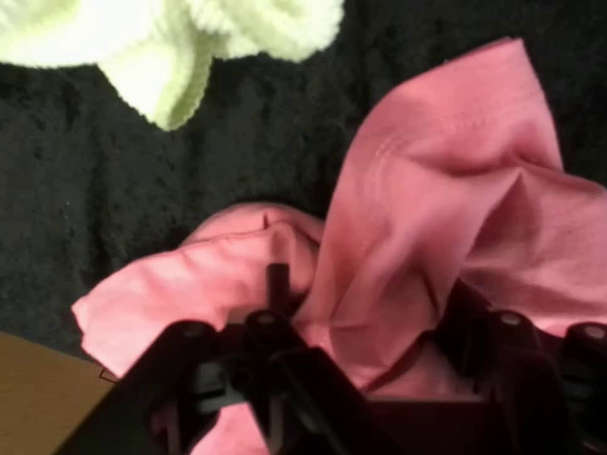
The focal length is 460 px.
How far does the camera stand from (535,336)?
12.3 cm

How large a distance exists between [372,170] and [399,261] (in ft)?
0.093

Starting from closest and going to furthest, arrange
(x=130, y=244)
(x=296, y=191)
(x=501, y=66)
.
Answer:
(x=501, y=66), (x=296, y=191), (x=130, y=244)

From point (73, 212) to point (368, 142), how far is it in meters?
0.119

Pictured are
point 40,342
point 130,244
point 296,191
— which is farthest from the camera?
point 40,342

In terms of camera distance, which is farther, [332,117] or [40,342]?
[40,342]

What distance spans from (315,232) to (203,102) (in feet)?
0.189

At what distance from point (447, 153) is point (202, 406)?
0.316 feet

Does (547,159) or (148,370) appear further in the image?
(547,159)

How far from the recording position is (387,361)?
0.471 ft

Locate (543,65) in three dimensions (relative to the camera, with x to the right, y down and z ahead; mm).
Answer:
(68, -46, 136)

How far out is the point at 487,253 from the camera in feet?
0.474

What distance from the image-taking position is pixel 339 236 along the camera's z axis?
5.75 inches

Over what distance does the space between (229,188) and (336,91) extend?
0.167ft

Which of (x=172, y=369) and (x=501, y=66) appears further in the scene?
(x=501, y=66)

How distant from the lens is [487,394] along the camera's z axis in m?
0.108

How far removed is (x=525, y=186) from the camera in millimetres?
137

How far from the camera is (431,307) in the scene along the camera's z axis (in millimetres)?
145

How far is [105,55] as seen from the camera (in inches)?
3.93

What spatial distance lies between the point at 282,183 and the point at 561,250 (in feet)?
0.290

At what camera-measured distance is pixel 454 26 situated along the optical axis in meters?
0.134

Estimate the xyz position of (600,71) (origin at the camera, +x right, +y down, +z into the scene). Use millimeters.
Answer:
(83, -44, 136)

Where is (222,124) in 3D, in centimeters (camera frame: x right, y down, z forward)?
(-2.7, -3.4, 15.3)
